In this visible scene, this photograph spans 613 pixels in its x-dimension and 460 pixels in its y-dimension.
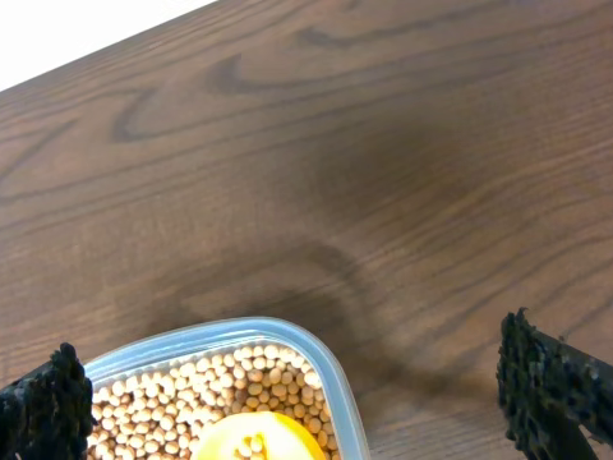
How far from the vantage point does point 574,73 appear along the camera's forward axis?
28.1 centimetres

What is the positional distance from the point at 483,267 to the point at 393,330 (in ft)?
0.214

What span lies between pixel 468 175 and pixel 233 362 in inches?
7.29

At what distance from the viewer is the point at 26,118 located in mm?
350

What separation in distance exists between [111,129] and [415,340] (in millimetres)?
281

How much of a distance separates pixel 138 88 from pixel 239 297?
0.200m

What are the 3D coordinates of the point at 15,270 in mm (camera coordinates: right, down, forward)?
(-228, 32, 308)

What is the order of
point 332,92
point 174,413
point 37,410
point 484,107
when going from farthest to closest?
point 332,92
point 484,107
point 174,413
point 37,410

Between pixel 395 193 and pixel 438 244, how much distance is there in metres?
0.043

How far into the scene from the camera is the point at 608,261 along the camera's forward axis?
0.245 metres

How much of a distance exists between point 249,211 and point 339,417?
15.5 centimetres

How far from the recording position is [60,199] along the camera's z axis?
0.320 metres

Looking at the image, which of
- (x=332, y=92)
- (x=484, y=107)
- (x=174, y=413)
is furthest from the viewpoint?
(x=332, y=92)

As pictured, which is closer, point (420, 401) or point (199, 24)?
point (420, 401)

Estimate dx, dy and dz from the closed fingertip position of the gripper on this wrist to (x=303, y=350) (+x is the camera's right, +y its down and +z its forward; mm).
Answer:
(5, 20, 93)

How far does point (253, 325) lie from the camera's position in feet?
0.636

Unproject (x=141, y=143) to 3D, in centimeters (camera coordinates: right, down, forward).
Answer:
(-13.2, -6.9, 32.2)

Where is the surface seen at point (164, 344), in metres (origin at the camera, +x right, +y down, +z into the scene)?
(-0.070, 0.056, 0.198)

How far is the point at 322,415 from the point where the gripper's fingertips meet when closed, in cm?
12.2

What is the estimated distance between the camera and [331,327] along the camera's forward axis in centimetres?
25.9

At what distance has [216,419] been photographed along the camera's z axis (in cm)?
21.3

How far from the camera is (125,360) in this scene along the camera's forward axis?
0.199m

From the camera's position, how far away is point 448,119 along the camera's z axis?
0.286m

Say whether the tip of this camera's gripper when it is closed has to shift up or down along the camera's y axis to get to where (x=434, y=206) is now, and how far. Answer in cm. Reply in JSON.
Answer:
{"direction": "up", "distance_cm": 5.0}

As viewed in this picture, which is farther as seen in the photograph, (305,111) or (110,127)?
(110,127)

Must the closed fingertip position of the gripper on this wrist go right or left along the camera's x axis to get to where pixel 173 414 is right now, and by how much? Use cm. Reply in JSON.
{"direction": "left", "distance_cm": 6.5}

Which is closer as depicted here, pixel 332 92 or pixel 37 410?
pixel 37 410
